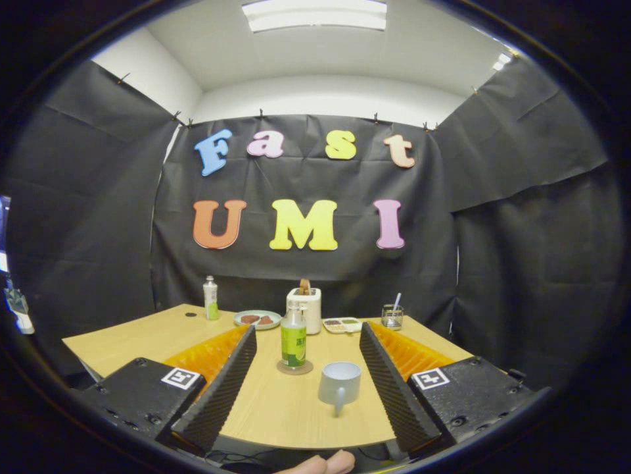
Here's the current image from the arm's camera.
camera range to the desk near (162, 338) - 43.1 centimetres
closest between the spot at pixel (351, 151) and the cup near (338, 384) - The cup near (338, 384)
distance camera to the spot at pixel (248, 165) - 110.4 centimetres
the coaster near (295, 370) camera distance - 39.8 centimetres
